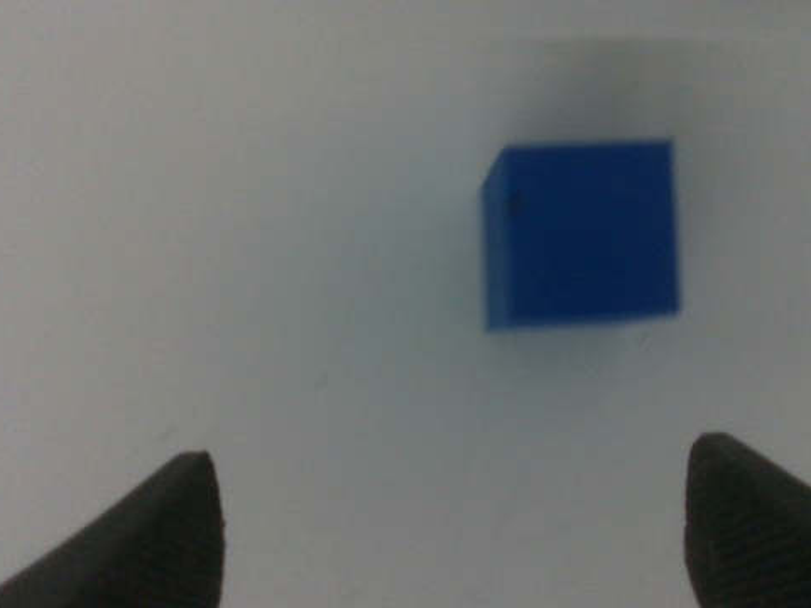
<question>Relative to the hand, does the blue cube fall on the left or right?</question>
<answer>right</answer>
<question>What's the forward offset of the blue cube from the fingertips along the tool axis, in inches?</question>
<answer>approximately 4.4 inches</answer>
